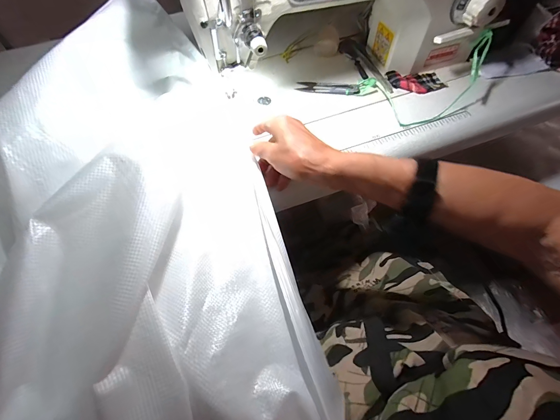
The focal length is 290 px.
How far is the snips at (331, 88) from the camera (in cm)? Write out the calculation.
Opposite edges: (296, 87), (360, 91)
Physical span ≈ 10.2 cm
Apparent span = sqrt((360 - 296)^2 + (91 - 87)^2) = 64 px
Distance from the camera = focal length * physical span / apparent span = 290 * 10.2 / 64 = 46.2 cm
